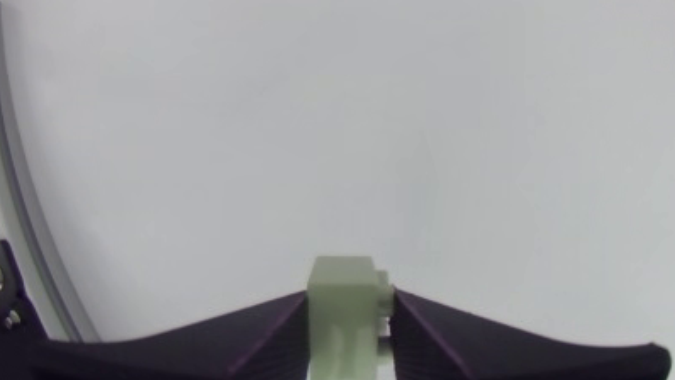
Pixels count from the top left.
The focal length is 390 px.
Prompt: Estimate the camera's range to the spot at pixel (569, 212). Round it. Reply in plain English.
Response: The range from the camera to the spot at pixel (569, 212) is 0.16 metres.

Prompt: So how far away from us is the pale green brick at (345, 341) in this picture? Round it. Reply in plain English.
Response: The distance between the camera and the pale green brick at (345, 341) comes out to 0.09 metres.

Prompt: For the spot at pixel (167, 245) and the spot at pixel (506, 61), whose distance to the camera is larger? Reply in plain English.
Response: Between the spot at pixel (167, 245) and the spot at pixel (506, 61), the greater distance from the camera belongs to the spot at pixel (167, 245).

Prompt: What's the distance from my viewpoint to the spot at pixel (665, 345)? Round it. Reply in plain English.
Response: The spot at pixel (665, 345) has a depth from the camera of 0.14 metres.

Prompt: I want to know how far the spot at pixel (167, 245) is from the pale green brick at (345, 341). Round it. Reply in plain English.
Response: The actual distance between the spot at pixel (167, 245) and the pale green brick at (345, 341) is close to 0.13 metres.

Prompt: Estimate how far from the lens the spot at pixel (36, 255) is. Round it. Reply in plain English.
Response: The depth of the spot at pixel (36, 255) is 0.19 metres.

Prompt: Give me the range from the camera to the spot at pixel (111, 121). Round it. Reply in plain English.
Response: Seen from the camera, the spot at pixel (111, 121) lies at a depth of 0.20 metres.

